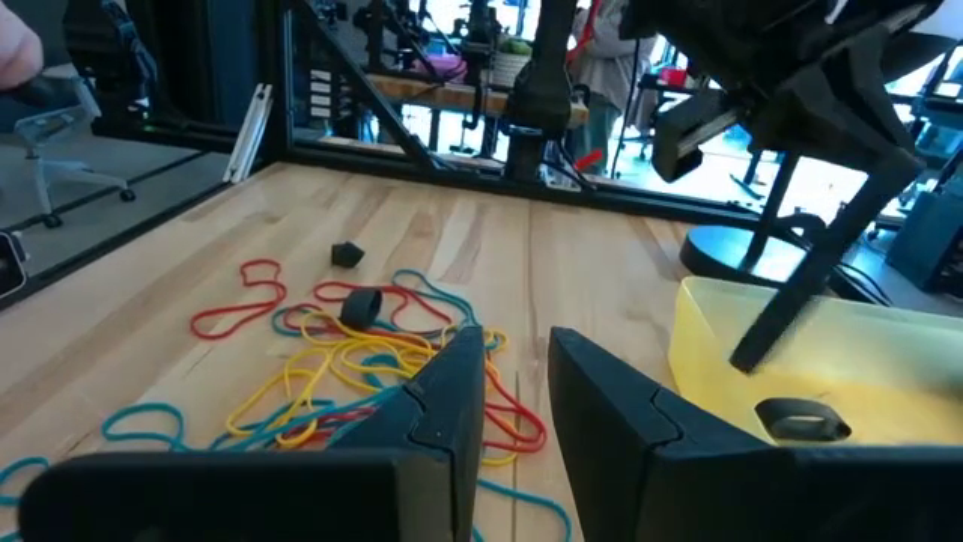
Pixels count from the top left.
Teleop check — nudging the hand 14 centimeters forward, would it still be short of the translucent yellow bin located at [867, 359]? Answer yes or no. yes
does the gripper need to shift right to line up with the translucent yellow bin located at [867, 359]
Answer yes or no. yes
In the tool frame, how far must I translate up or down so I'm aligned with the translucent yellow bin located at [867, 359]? 15.1 centimeters down
